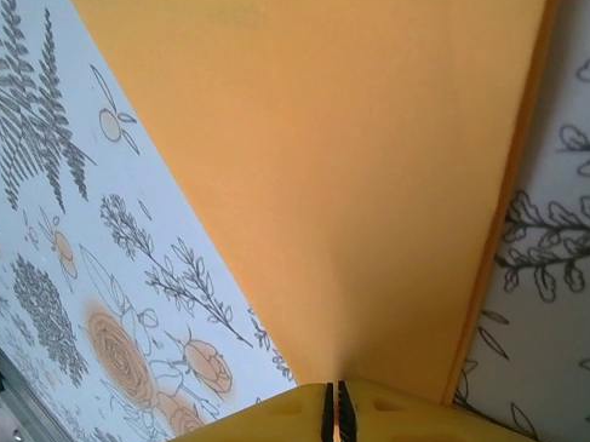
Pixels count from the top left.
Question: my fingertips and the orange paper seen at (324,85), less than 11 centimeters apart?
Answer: Yes

